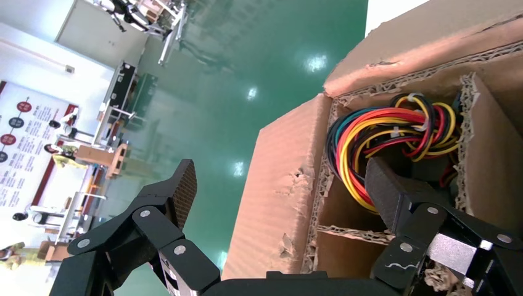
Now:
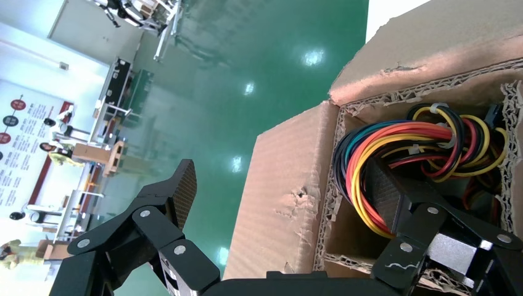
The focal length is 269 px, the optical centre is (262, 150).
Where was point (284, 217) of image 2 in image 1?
[283, 195]
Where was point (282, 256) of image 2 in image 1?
[281, 229]
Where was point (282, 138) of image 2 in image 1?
[282, 129]
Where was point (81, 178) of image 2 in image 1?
[84, 180]
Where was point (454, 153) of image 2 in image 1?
[427, 135]
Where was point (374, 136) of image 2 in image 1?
[360, 119]
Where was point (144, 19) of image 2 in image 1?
[150, 24]
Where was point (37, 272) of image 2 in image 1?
[38, 273]
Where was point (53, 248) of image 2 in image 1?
[55, 249]
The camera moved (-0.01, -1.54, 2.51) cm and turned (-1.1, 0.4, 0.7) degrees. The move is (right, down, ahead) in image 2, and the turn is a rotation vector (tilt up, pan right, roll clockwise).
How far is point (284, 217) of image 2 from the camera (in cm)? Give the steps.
In image 1: (283, 195)
Lens distortion: small
Without the rotation = (283, 195) rotated by (1.1, -0.4, -0.7) degrees = (282, 189)
Disparity in y = 189 - 217 = -28 px
Pixels from centre = 189 - 150 = 39 px
Depth = (focal length × move down - pixels from centre × move ahead) / disparity = (269 × (-1.54) - 39 × 2.51) / (-28) = (-414.26 - 97.89) / (-28) = -512.15 / (-28) = 18.3 cm
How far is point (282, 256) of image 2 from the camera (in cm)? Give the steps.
In image 1: (281, 229)
Lens distortion: small
Without the rotation = (281, 229) rotated by (1.1, -0.4, -0.7) degrees = (280, 223)
Disparity in y = 223 - 256 = -33 px
Pixels from centre = 223 - 150 = 73 px
Depth = (focal length × move down - pixels from centre × move ahead) / disparity = (269 × (-1.54) - 73 × 2.51) / (-33) = (-414.26 - 183.23) / (-33) = -597.49 / (-33) = 18.1 cm
